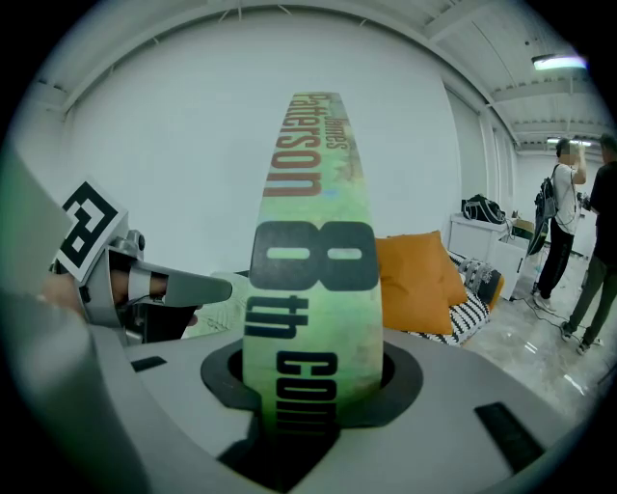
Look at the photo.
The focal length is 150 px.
Q1. Need depth of the surface at (416,132) from the camera. Use centimeters. Round it. Answer in a sentence.
A1. The estimated depth of the surface at (416,132) from the camera is 84 cm.

Q2. Is the distance from the camera to the surface at (218,329) smaller than the distance from the camera to the upright book at (313,260)?
A2. no

Q3. Camera-to-surface at (205,266) range? Use centimeters. Round it. Answer in a sentence.
A3. From the viewpoint of this photo, the surface at (205,266) is 79 cm away.

Q4. Give me the direct distance from the surface at (218,329) to the upright book at (313,260). Use centimeters. Round it. Answer in a sentence.
A4. The Euclidean distance from the surface at (218,329) to the upright book at (313,260) measures 61 cm.

Q5. Looking at this photo, what's the depth of the surface at (240,263)? Use centimeters. Round it. Answer in a sentence.
A5. The camera sees the surface at (240,263) at a depth of 84 cm.

Q6. Say the depth of the surface at (292,278). Use centimeters. Round it. Answer in a sentence.
A6. The estimated depth of the surface at (292,278) from the camera is 6 cm.

Q7. Say whether the surface at (389,229) sits closer to the lens than the surface at (399,277) does.
A7. no

Q8. Distance of the surface at (292,278) relative to the surface at (205,266)? Use centimeters. Round it. Answer in a sentence.
A8. The Euclidean distance from the surface at (205,266) to the surface at (292,278) measures 99 cm.

